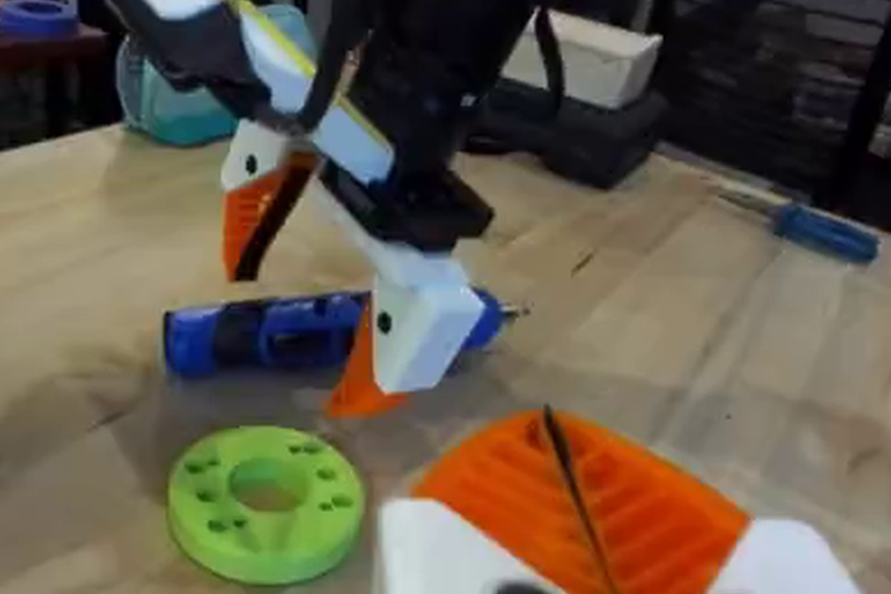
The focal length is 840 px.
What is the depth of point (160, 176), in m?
0.678
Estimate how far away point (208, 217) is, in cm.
63.2
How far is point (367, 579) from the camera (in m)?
0.364
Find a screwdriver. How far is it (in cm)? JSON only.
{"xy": [806, 229], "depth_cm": 75.9}
